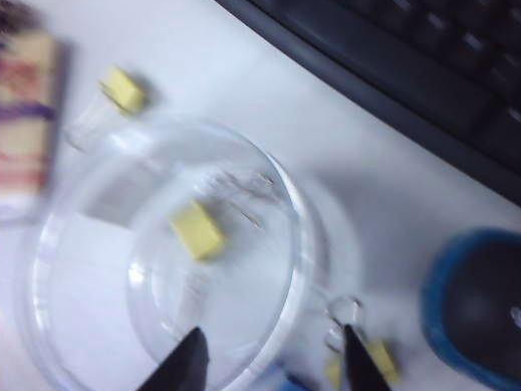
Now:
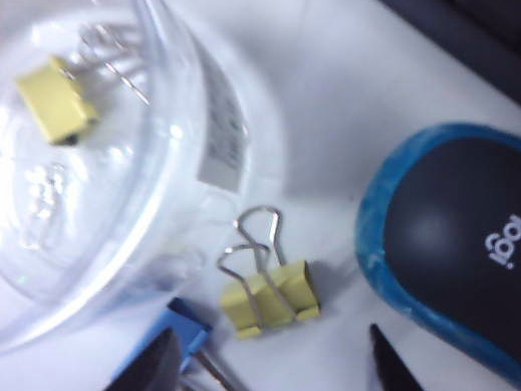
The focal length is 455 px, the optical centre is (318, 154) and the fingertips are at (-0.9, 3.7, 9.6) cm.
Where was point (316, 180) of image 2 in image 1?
[383, 275]
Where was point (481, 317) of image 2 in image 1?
[517, 369]
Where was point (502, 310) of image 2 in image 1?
out of view
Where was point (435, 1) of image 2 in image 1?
[461, 145]
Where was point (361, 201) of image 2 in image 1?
[421, 290]
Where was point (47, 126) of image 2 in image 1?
[192, 248]
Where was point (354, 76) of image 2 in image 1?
[405, 198]
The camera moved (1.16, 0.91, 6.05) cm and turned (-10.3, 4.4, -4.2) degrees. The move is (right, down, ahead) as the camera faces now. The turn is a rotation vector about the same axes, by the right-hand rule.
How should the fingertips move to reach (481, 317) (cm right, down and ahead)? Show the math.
Same point in image 1: (517, 369)
Lens distortion: small
Corrected for the turn = (517, 369) rotated by (10.3, -4.4, 4.2) degrees = (453, 283)
Disparity in y = 283 - 317 = -34 px
Pixels from centre = 283 - 154 = 129 px
Depth = (focal length * move down - pixels from centre * move ahead) / disparity = (455 * 0.91 - 129 * 6.05) / (-34) = (414.05 - 780.45) / (-34) = -366.4 / (-34) = 10.8 cm
Right of the camera = (x - centre x) * depth / focal length = (481 - 318) * 10.8 / 455 = 3.9 cm
Down from the camera = (y - centre y) * depth / focal length = (317 - 154) * 10.8 / 455 = 3.9 cm
From the fingertips = (right, down, depth) - fingertips = (3.9, 3.9, 10.8) - (-0.9, 3.7, 9.6) = (4.8, 0.2, 1.2) cm
Would closing now pinch that exact spot? maybe
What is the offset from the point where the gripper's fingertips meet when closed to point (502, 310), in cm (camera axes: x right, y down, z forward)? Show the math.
Same point in image 1: out of view, so can't triangulate
Depth ≈ 10.1 cm
Right of the camera = (x - centre x) * depth / focal length = (502 - 318) * 10.1 / 455 = 4.1 cm
Down from the camera = (y - centre y) * depth / focal length = (310 - 154) * 10.1 / 455 = 3.5 cm
From the fingertips = (right, down, depth) - fingertips = (4.1, 3.5, 10.1) - (-0.9, 3.7, 9.6) = (5.0, -0.2, 0.5) cm
Would closing now pinch that exact spot? maybe
